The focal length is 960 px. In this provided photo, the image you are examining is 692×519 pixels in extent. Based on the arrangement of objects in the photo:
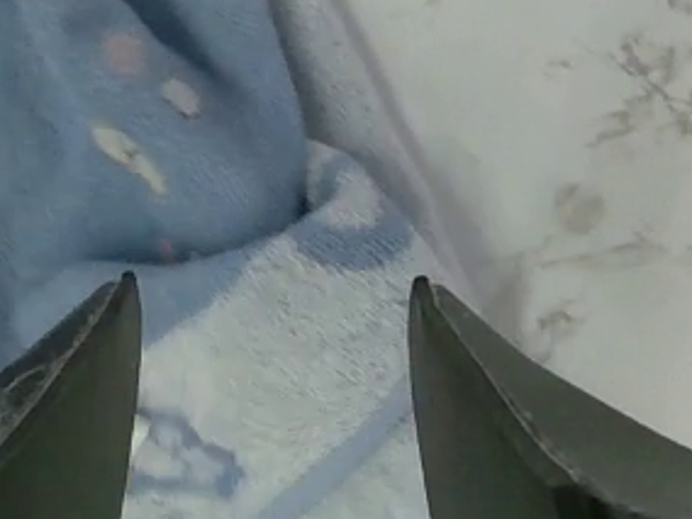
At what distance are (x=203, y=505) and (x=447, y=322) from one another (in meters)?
0.17

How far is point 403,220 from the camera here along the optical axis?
0.25 meters

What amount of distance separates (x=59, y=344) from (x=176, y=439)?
0.16 metres

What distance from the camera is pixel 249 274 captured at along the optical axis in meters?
0.25

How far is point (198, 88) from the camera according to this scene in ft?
0.82

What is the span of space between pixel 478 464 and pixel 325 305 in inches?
5.93

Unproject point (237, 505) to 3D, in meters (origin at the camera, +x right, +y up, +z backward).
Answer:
(-0.031, -0.070, -0.277)

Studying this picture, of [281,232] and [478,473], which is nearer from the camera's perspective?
[478,473]

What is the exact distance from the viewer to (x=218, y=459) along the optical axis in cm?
27.1

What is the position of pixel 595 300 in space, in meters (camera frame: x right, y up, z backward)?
(0.064, -0.010, -0.253)

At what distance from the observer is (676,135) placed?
241 millimetres

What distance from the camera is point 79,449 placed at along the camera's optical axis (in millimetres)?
106

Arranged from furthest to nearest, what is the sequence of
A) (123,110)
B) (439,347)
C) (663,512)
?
(123,110) > (439,347) > (663,512)

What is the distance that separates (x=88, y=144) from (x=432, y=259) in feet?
0.32

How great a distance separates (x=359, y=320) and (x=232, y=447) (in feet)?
0.17

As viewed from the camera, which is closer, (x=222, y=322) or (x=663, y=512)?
(x=663, y=512)

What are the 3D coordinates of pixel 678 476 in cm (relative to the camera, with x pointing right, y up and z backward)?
(2.6, -1.7, -8.0)

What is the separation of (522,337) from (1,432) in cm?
18.8

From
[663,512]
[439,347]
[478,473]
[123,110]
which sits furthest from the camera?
[123,110]

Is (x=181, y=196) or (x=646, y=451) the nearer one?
(x=646, y=451)

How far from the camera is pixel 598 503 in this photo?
0.233ft

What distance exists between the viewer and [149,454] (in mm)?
272

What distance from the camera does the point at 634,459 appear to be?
8.5cm
